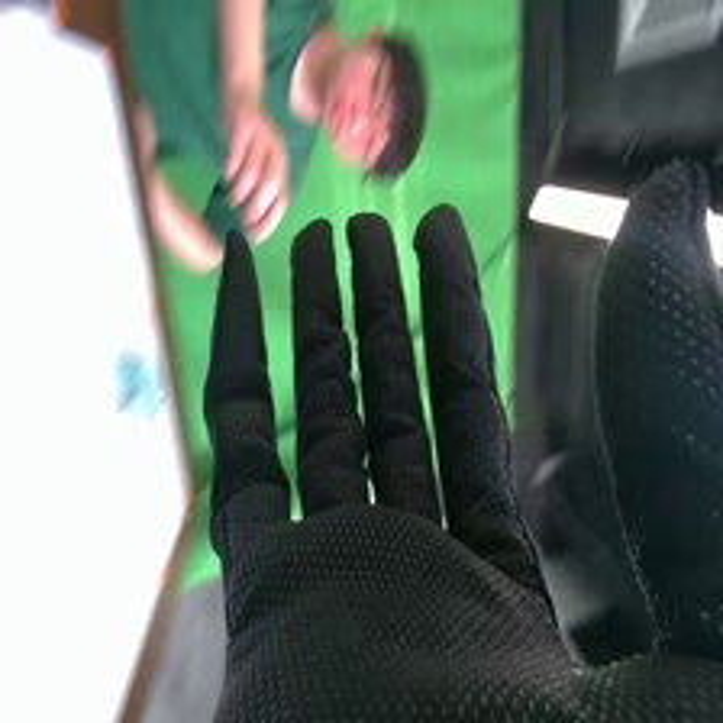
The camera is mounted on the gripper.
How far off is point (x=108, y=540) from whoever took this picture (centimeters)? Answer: About 29.9 centimeters.
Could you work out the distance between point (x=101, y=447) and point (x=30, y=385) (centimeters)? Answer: Best guess: 7.5 centimeters.
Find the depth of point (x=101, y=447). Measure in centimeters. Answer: About 30.2 centimeters.
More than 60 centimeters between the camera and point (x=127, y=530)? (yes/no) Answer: no
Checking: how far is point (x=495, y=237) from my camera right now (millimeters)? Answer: About 1740 millimeters from the camera.
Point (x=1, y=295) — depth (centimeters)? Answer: Close to 22.0 centimeters.
